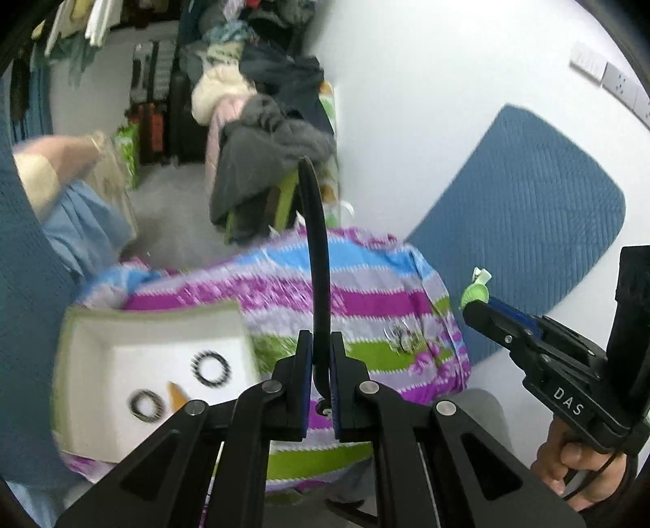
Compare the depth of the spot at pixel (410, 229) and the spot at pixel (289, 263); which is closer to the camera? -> the spot at pixel (289, 263)
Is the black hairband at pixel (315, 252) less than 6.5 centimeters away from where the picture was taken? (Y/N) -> N
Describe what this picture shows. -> A black gripper is held over a colourful cloth with a shallow white tray containing two dark rings, in a room with a large pile of clothes and some luggage behind.
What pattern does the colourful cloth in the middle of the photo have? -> Multicoloured stripes
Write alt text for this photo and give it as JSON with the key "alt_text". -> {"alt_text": "Black gripper in front of a white tray holding two dark rings, with heaped clothes in the background and a hand at the right edge"}
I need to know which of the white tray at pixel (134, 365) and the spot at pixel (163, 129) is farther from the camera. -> the spot at pixel (163, 129)
